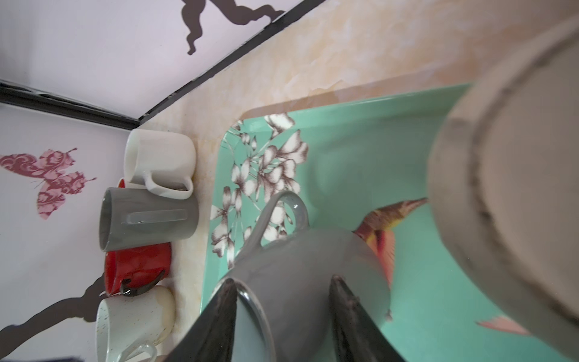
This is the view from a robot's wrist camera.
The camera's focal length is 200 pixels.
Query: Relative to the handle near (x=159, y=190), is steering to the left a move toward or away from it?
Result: toward
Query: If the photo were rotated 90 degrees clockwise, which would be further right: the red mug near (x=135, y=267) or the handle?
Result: the handle
